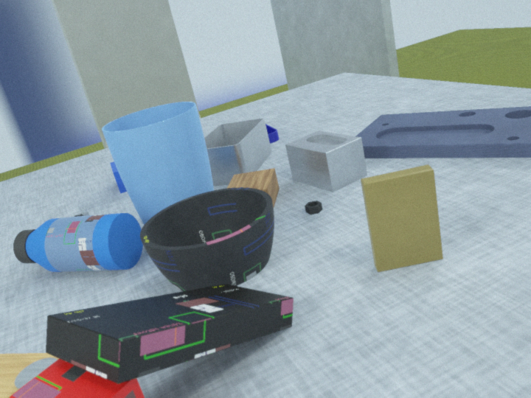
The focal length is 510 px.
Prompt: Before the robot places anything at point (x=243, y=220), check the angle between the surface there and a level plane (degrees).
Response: About 73 degrees.

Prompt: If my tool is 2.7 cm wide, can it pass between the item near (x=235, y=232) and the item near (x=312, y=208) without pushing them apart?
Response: Yes.

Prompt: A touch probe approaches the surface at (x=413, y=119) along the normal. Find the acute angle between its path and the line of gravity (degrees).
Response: About 0 degrees.

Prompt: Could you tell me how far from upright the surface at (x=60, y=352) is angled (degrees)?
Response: About 26 degrees.

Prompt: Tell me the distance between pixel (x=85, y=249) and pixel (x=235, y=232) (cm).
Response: About 13.8 cm.

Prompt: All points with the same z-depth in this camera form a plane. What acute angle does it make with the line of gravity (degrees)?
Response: About 22 degrees.

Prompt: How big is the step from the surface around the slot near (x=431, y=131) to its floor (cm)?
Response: About 0.5 cm.

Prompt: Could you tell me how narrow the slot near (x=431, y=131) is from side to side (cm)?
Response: About 3.9 cm.

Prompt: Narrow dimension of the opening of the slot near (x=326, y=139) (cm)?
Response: About 2.2 cm.

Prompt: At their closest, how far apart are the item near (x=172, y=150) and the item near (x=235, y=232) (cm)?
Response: About 1.9 cm.

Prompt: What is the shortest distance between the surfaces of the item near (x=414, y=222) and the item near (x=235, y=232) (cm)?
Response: About 6.9 cm.

